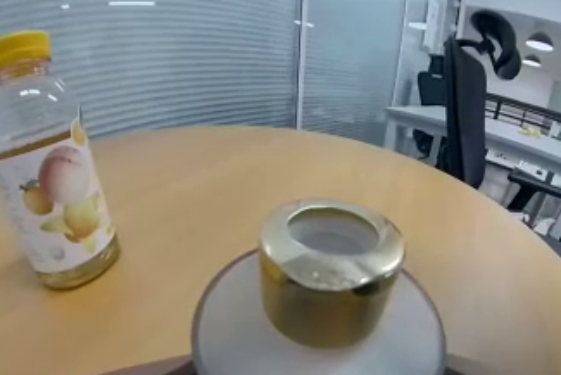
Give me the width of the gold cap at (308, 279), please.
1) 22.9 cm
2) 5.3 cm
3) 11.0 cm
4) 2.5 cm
4
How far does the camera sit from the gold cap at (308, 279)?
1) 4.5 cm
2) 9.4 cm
1
